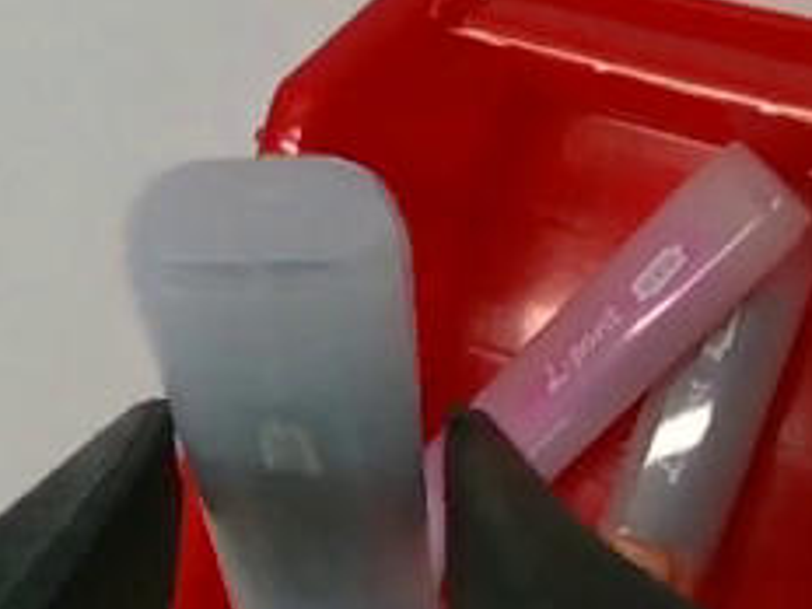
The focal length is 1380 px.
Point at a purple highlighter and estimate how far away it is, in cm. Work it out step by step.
Position in the image: (729, 222)
Endpoints: (603, 269), (687, 353)
Size in the image = sqrt((687 - 603)^2 + (353 - 269)^2) = 119 px
Real size ≈ 2.4 cm
Distance = focal length * real size / size in the image = 1380 * 2.4 / 119 = 27.8 cm
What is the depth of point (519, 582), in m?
0.095
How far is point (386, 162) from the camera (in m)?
0.261
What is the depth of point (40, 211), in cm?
35.6
